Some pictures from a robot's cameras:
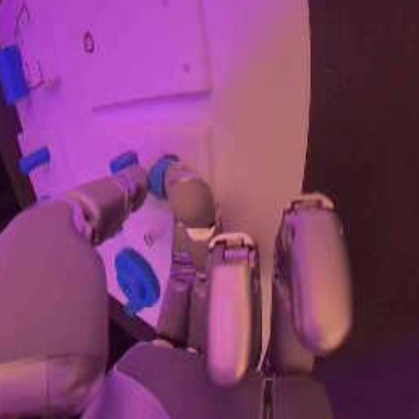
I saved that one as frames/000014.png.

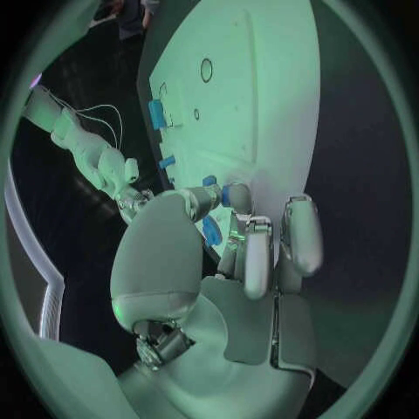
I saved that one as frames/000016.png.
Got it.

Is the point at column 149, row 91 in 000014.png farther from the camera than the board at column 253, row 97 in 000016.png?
yes

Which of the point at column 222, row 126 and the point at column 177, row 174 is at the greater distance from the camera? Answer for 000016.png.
the point at column 177, row 174

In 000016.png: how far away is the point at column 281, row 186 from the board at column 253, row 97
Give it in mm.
about 68 mm

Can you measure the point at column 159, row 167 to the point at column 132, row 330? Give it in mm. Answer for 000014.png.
about 268 mm

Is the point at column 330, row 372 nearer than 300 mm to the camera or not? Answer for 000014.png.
yes

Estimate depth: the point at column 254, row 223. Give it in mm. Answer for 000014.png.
about 132 mm

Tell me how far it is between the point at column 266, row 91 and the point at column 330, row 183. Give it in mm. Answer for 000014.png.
about 48 mm

